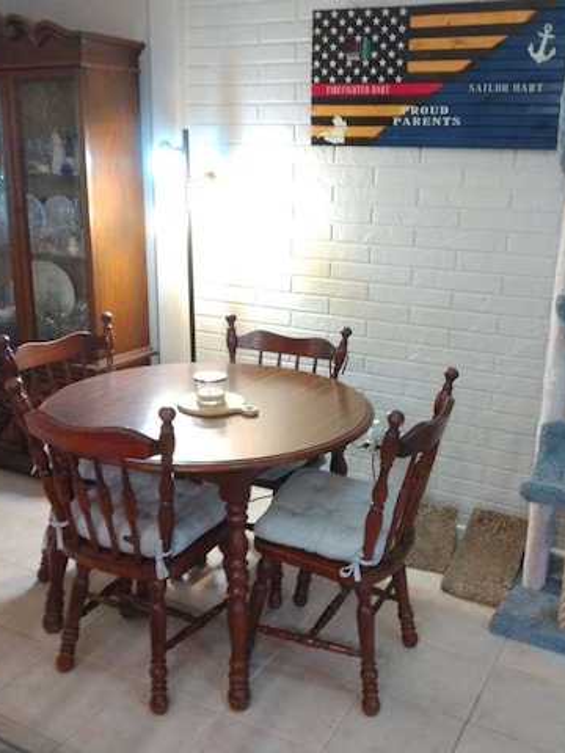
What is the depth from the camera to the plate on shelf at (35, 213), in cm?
321.3
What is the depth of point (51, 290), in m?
3.299
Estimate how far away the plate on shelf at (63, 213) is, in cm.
317.2
